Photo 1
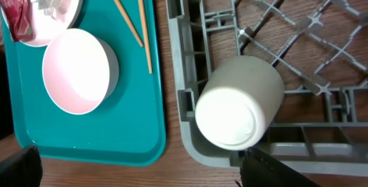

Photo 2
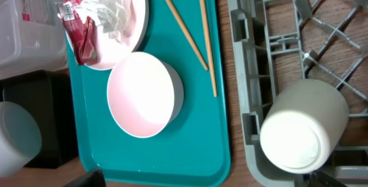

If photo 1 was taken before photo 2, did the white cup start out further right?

no

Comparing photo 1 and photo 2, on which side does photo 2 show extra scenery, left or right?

left

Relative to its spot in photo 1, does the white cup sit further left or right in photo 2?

right

